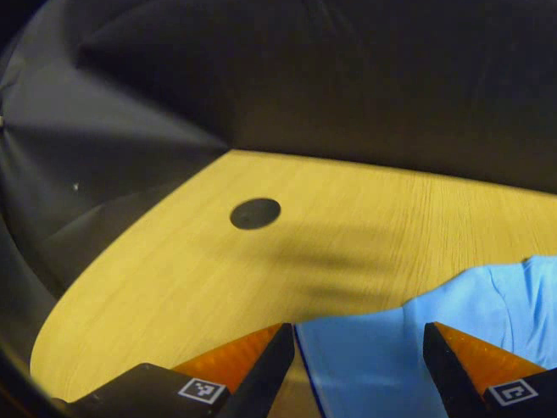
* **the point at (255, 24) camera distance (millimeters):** 194
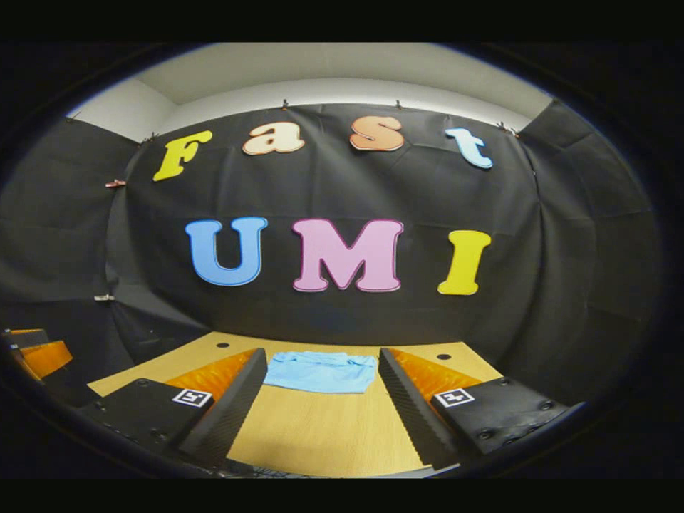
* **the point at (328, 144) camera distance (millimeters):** 649
